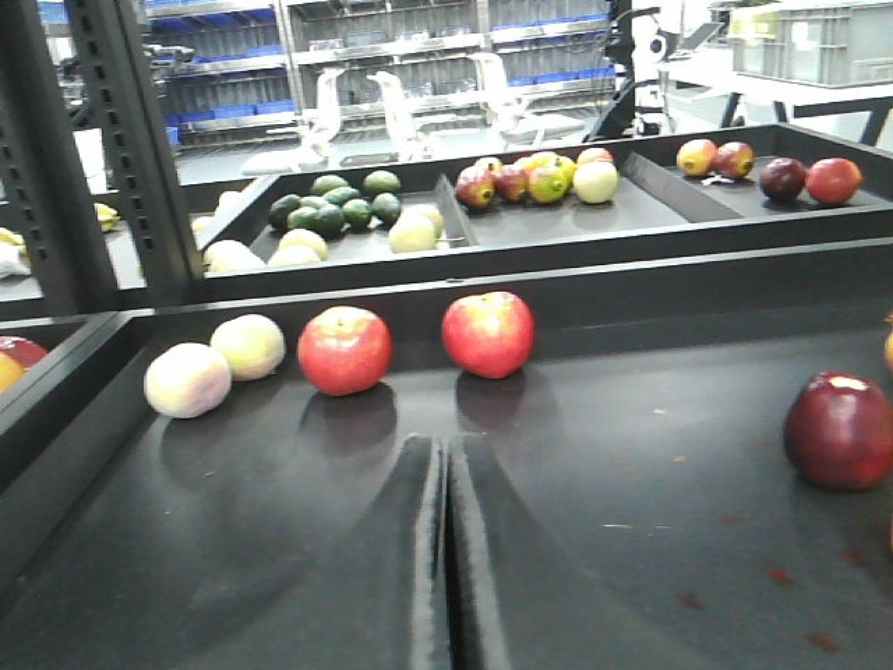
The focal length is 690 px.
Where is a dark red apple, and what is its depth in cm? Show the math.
Pixel: (783, 180)
Edges: (782, 158), (782, 201)
Size in pixels = 201 - 158 = 43 px
True size ~ 7.4 cm
Distance = focal length * true size / size in pixels = 690 * 7.4 / 43 = 118.7 cm
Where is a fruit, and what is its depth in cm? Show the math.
Pixel: (839, 425)
Edges: (838, 373), (838, 487)
Size in pixels = 487 - 373 = 114 px
True size ~ 8.3 cm
Distance = focal length * true size / size in pixels = 690 * 8.3 / 114 = 50.2 cm
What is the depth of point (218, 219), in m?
1.259
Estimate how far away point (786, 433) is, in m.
0.535
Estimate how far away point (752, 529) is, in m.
0.493
